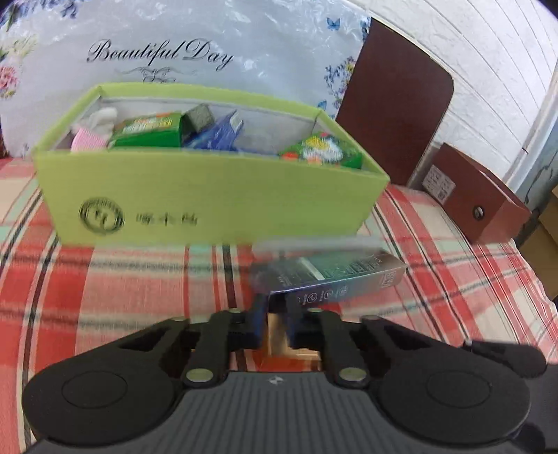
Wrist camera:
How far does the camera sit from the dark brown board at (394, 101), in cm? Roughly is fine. The dark brown board at (394, 101) sits about 32 centimeters away.
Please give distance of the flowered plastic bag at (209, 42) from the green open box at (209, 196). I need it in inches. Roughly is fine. Estimated: 8 inches.
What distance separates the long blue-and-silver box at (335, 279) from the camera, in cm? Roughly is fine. 16 centimeters from the camera.
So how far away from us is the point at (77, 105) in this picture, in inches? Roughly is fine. The point at (77, 105) sits about 6 inches away.
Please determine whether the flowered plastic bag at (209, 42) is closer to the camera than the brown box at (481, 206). yes
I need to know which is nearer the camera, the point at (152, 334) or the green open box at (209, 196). The point at (152, 334), by the look of it.
